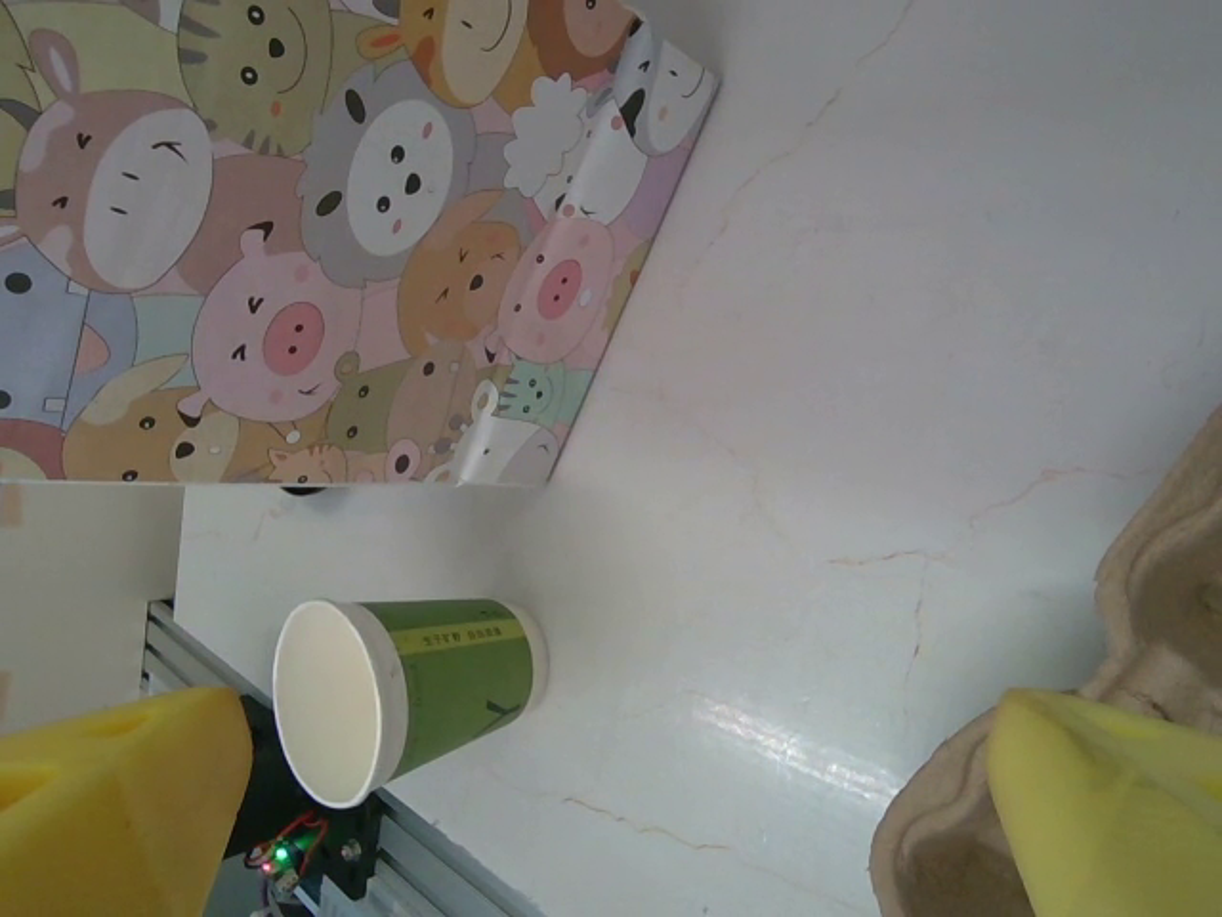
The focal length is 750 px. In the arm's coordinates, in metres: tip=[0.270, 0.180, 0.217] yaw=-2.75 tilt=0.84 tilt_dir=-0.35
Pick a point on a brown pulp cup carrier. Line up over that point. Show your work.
Brown pulp cup carrier: at (940, 854)
Where the gripper would land: (1000, 586)
Offset right in the picture ≈ -0.013 m
Offset up in the picture ≈ -0.082 m
Picture right, in the arm's axes = (cos(yaw), sin(yaw)) = (cos(-2.75), sin(-2.75)) = (-0.924, -0.382)
Picture up, in the arm's axes = (-sin(yaw), cos(yaw)) = (0.382, -0.924)
Move = offset right × picture right + offset up × picture up = -0.013 × (-0.924, -0.382) + (-0.082) × (0.382, -0.924) = (-0.019, 0.081) m
New position = tip + move = (0.270, 0.180) + (-0.019, 0.081) = (0.251, 0.261) m
Length of the move = √((-0.019)² + 0.081²) = 0.083 m
Already lined up (within 0.02 m)? 0.083 ≥ 0.02, so no
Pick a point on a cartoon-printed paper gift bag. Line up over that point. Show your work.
Cartoon-printed paper gift bag: at (319, 243)
Where the gripper would land: (1000, 586)
Offset right in the picture ≈ -0.160 m
Offset up in the picture ≈ 0.110 m
Picture right, in the arm's axes = (cos(yaw), sin(yaw)) = (cos(-2.75), sin(-2.75)) = (-0.924, -0.382)
Picture up, in the arm's axes = (-sin(yaw), cos(yaw)) = (0.382, -0.924)
Move = offset right × picture right + offset up × picture up = -0.160 × (-0.924, -0.382) + 0.110 × (0.382, -0.924) = (0.190, -0.041) m
New position = tip + move = (0.270, 0.180) + (0.190, -0.041) = (0.460, 0.139) m
Length of the move = √(0.190² + (-0.041)²) = 0.194 m
Already lined up (within 0.02 m)? 0.194 ≥ 0.02, so no
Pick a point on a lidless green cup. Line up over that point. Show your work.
Lidless green cup: at (384, 686)
Where the gripper would land: (1000, 586)
Offset right in the picture ≈ -0.203 m
Offset up in the picture ≈ -0.046 m
Picture right, in the arm's axes = (cos(yaw), sin(yaw)) = (cos(-2.75), sin(-2.75)) = (-0.924, -0.382)
Picture up, in the arm's axes = (-sin(yaw), cos(yaw)) = (0.382, -0.924)
Move = offset right × picture right + offset up × picture up = -0.203 × (-0.924, -0.382) + (-0.046) × (0.382, -0.924) = (0.170, 0.120) m
New position = tip + move = (0.270, 0.180) + (0.170, 0.120) = (0.440, 0.300) m
Length of the move = √(0.170² + 0.120²) = 0.208 m
Already lined up (within 0.02 m)? 0.208 ≥ 0.02, so no
